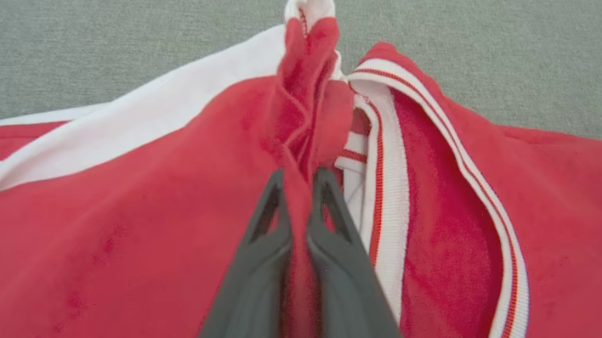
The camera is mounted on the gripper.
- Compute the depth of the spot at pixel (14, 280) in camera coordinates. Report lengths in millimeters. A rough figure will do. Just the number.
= 142
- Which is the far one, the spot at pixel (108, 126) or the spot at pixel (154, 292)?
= spot at pixel (108, 126)
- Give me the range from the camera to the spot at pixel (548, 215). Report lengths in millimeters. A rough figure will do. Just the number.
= 170
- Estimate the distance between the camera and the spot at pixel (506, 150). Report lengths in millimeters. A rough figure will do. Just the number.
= 185
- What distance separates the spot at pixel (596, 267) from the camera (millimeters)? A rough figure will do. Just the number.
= 159
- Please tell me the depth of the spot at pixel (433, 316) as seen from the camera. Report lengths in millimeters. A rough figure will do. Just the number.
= 157
